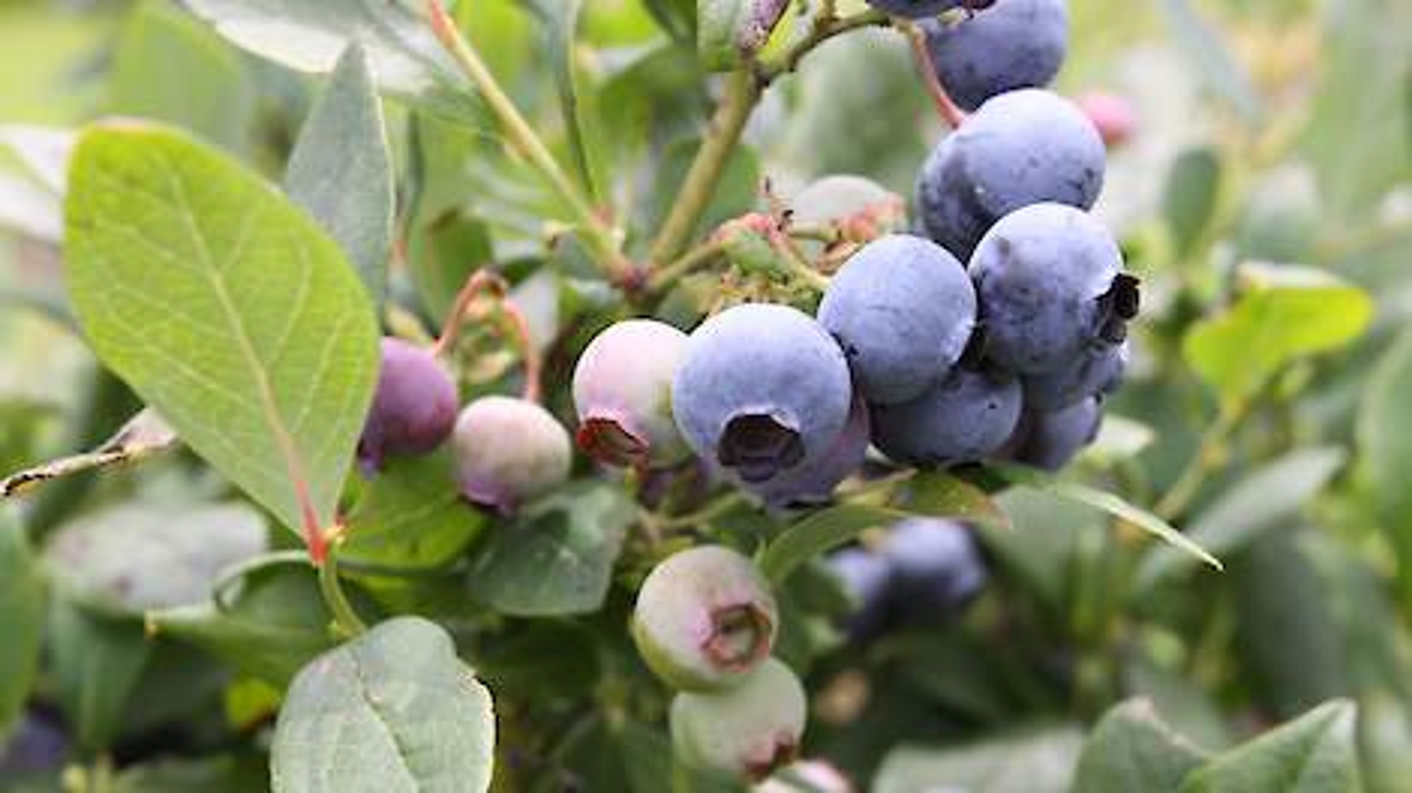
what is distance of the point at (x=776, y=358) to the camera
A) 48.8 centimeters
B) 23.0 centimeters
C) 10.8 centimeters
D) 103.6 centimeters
B)
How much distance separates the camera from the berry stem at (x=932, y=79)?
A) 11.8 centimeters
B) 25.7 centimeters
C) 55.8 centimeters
B)
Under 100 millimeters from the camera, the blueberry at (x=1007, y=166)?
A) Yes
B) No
B)
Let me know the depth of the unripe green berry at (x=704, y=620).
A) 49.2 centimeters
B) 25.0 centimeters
B)
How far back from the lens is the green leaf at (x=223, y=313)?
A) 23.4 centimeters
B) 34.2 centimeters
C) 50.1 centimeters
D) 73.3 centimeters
A)
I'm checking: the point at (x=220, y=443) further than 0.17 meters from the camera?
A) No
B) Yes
B)
